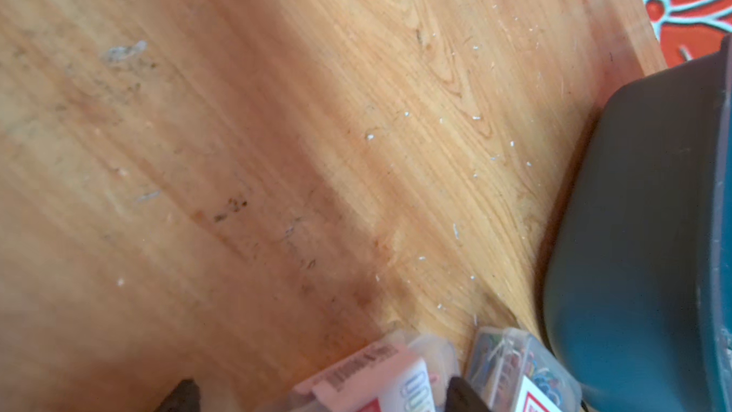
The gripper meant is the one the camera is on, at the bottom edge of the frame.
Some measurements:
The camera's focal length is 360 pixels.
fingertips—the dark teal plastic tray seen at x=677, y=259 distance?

Roughly 5.9 in.

